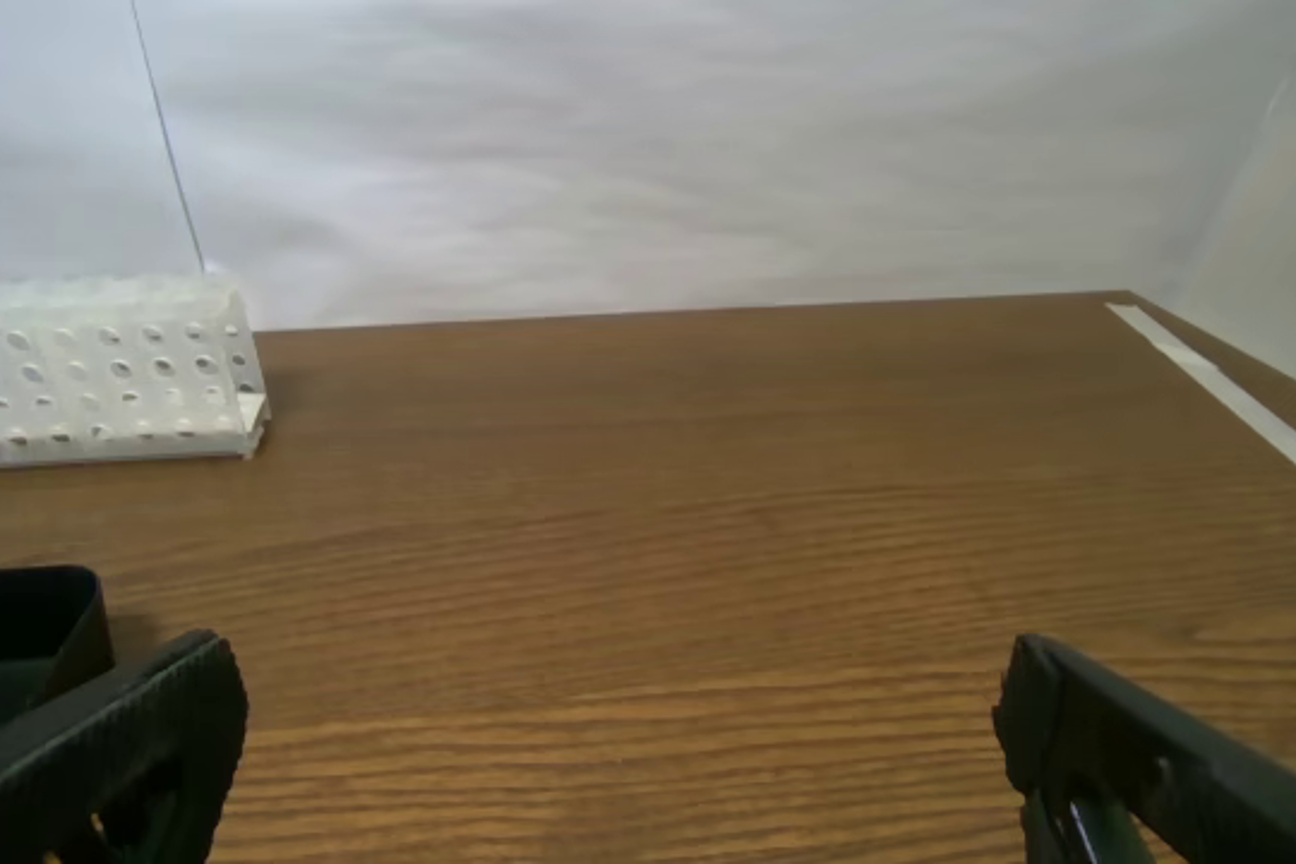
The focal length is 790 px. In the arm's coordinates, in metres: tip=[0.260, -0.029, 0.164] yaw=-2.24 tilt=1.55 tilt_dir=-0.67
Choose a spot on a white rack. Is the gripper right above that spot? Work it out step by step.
White rack: pixel (85, 370)
Spot straight below the gripper: below the picture
Error right in the picture ~ -0.289 m
Error up in the picture ~ 0.303 m
Picture right, in the arm's axes = (cos(yaw), sin(yaw)) = (cos(-2.24), sin(-2.24)) = (-0.620, -0.784)
Picture up, in the arm's axes = (-sin(yaw), cos(yaw)) = (0.784, -0.620)
Move = error right * picture right + error up * picture up = -0.289 * (-0.620, -0.784) + 0.303 * (0.784, -0.620) = (0.417, 0.039) m
New position = tip + move = (0.260, -0.029) + (0.417, 0.039) = (0.677, 0.010) m
Distance to move = sqrt(0.417**2 + 0.039**2) = 0.419 m
Lined up (within 0.02 m)? 0.419 >= 0.02, so no
